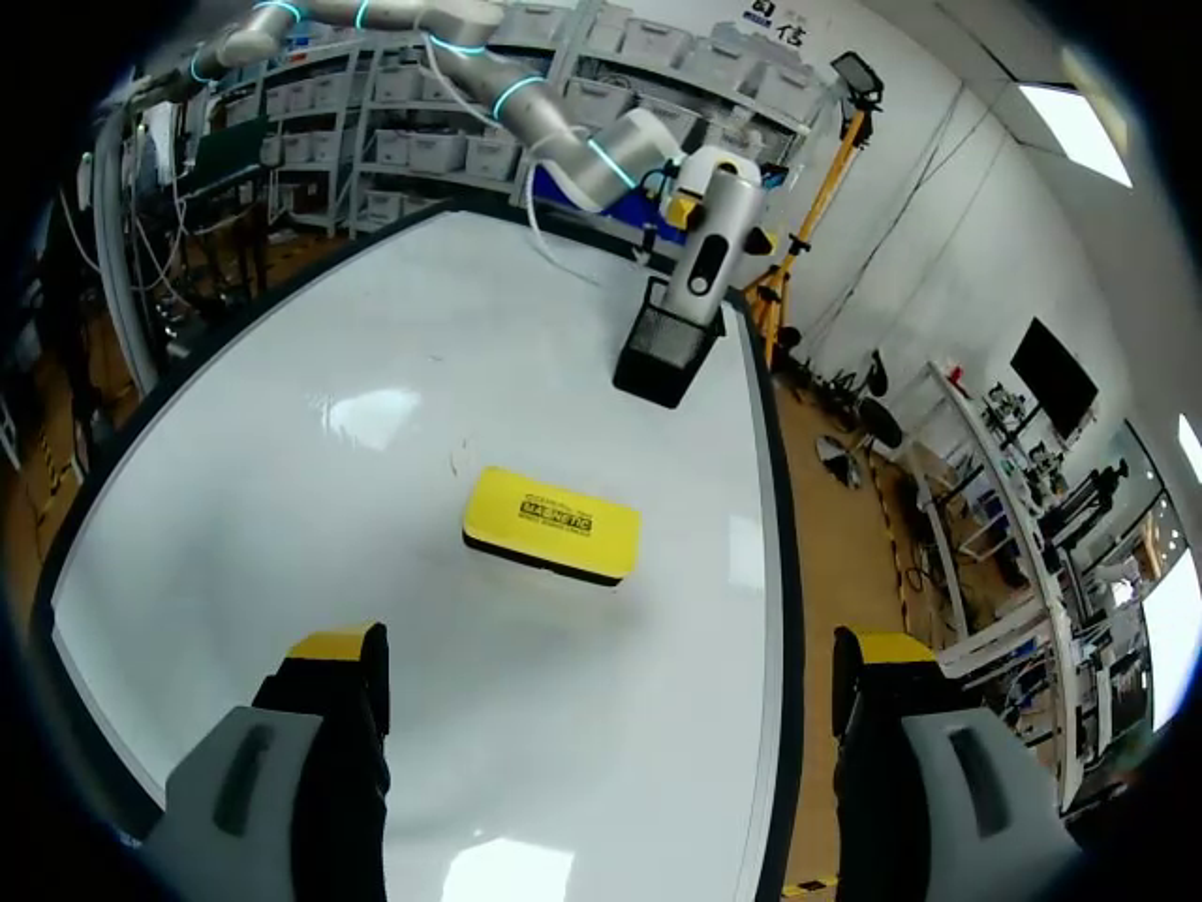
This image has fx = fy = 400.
In the robot's view, is the yellow eraser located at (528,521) narrower than 0.03 metres?
A. Yes
B. No
B
In camera depth, does carrying the yellow eraser to the holder located at (665,348) take it farther from the lens or closer to the lens?
A. closer
B. farther
B
Direction in the image for moving the holder located at (665,348) to the yellow eraser? Pick up or down.
A. down
B. up
A
